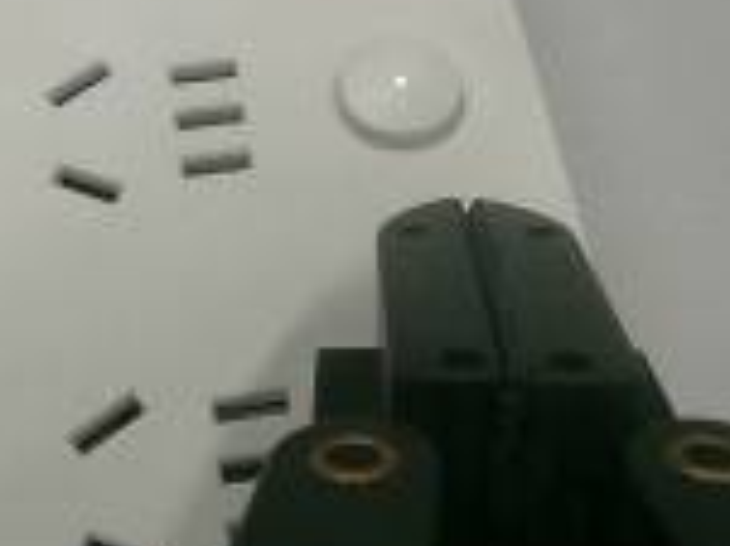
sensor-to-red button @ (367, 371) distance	no red button visible
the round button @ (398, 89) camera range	12.3 centimetres
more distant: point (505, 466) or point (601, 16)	point (601, 16)
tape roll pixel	not in frame
